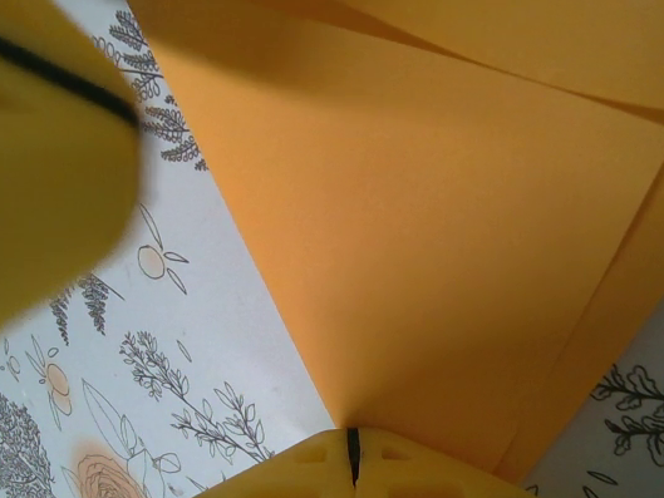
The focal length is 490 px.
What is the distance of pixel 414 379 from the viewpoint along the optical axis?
0.261 ft

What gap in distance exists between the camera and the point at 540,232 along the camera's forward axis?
0.06 metres

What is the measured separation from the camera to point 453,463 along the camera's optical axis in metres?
0.07

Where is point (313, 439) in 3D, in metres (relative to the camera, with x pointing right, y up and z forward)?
(-0.003, -0.033, 0.083)

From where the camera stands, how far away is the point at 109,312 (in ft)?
0.41

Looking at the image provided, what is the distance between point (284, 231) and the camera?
8.6 cm

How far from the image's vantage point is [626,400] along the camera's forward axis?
0.214 ft

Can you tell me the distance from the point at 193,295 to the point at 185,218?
0.66 inches

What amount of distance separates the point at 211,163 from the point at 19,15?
47 mm

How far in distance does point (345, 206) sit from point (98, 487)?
13.5 centimetres

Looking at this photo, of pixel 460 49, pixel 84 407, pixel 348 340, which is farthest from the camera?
pixel 84 407

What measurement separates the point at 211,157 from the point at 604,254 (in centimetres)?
6.7

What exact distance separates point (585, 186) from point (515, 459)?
44 millimetres

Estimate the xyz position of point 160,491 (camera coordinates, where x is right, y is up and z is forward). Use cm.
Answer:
(-4.8, -6.8, 13.5)

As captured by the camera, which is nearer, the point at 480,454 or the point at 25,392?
the point at 480,454

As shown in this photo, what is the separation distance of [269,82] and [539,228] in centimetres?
4.7

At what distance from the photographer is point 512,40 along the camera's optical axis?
0.197 ft

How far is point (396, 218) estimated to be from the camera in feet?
0.24

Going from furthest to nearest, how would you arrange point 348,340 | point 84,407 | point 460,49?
1. point 84,407
2. point 348,340
3. point 460,49

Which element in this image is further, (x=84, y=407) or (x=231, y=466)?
(x=84, y=407)

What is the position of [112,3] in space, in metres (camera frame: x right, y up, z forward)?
(-0.042, 0.048, 0.097)

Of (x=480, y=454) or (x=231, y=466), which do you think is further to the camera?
(x=231, y=466)

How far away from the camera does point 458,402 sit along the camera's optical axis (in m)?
0.08
